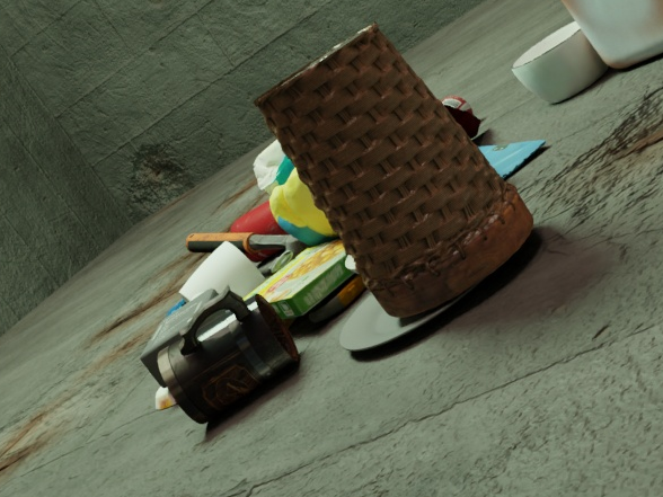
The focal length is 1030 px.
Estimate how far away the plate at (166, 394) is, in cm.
116.6
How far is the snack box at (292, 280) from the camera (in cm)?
110.5
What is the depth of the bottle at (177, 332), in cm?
118.8
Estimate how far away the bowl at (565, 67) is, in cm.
126.5
